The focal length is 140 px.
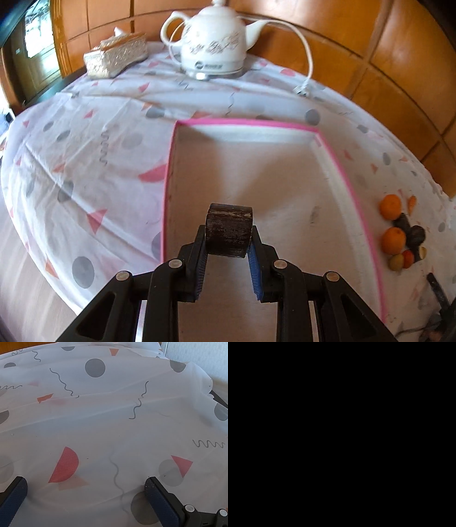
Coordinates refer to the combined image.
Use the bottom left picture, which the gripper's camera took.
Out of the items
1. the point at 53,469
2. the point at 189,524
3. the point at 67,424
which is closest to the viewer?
the point at 189,524

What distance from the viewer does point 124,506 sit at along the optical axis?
0.101 meters

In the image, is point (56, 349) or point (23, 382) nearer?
point (23, 382)

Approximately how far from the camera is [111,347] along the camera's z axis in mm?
291

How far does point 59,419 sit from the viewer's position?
152 millimetres

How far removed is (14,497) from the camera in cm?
7.1

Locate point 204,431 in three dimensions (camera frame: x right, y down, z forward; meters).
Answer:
(0.136, -0.005, 0.180)

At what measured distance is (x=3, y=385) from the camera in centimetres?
19.6

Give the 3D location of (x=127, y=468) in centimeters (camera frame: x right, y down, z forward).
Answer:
(1.2, 3.0, 12.5)

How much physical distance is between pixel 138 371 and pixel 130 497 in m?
0.176

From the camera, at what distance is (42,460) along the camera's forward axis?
11.5 cm

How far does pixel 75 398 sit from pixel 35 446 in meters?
0.090

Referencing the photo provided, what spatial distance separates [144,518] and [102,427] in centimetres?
10.1

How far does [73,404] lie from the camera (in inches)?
6.81

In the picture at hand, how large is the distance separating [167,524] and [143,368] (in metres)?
0.202

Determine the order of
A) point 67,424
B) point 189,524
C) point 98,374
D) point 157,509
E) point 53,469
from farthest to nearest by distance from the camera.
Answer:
1. point 98,374
2. point 67,424
3. point 53,469
4. point 157,509
5. point 189,524

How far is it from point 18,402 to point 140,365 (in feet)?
0.630

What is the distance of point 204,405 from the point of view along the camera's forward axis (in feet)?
0.650

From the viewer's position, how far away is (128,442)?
14.5 centimetres

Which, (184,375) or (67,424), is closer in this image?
(67,424)

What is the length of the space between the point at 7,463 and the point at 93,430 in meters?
0.094

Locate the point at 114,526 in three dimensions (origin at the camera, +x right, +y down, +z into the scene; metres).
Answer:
(0.004, 0.067, 0.088)

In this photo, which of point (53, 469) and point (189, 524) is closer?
point (189, 524)
